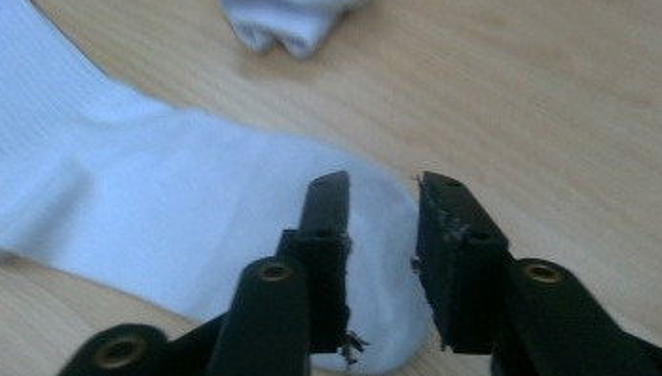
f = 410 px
[INFO] camera-to-spot at (175, 25) distance: 210 mm.
[INFO] measured distance the spot at (175, 25) to the spot at (298, 346): 199 mm.
[INFO] more distant of the spot at (277, 207) / the spot at (651, 107): The spot at (651, 107).
